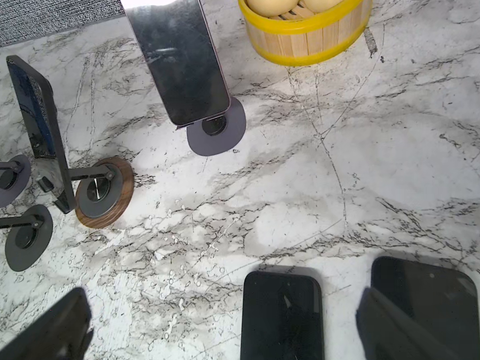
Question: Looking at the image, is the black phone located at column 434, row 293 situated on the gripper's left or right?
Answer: The answer is right.

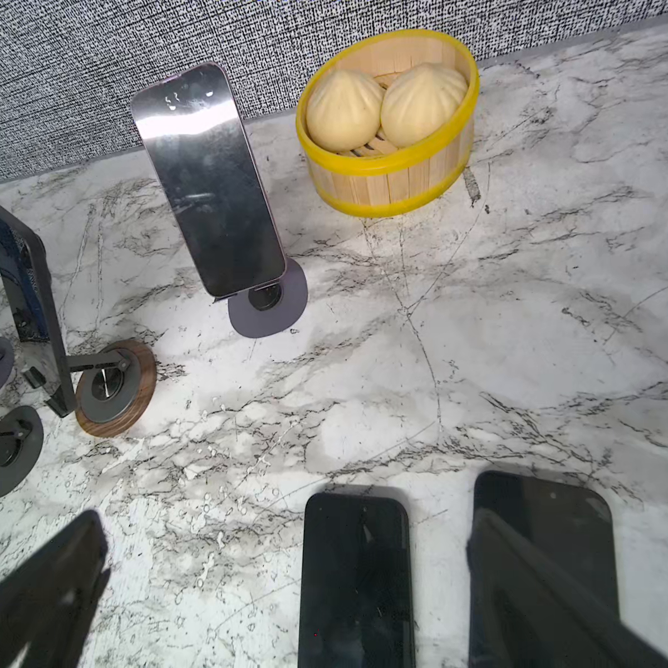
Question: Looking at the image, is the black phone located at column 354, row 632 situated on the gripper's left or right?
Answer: The answer is right.

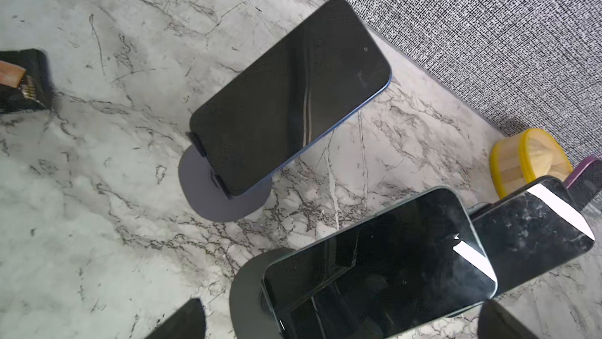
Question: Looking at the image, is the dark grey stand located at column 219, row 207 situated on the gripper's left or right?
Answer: The answer is left.

